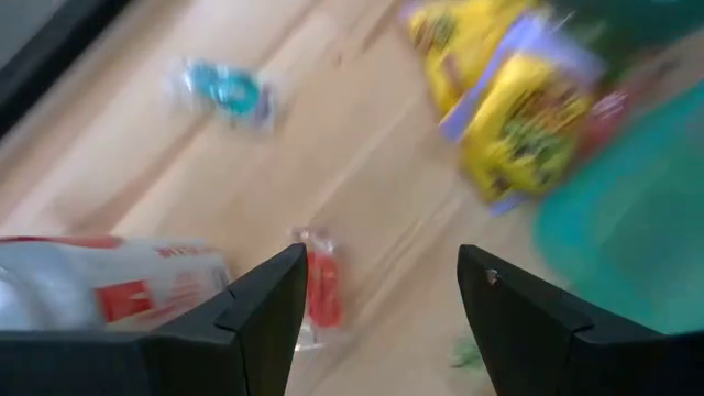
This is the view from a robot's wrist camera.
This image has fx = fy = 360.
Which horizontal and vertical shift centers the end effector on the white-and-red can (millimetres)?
90 millimeters to the left, 7 millimeters down

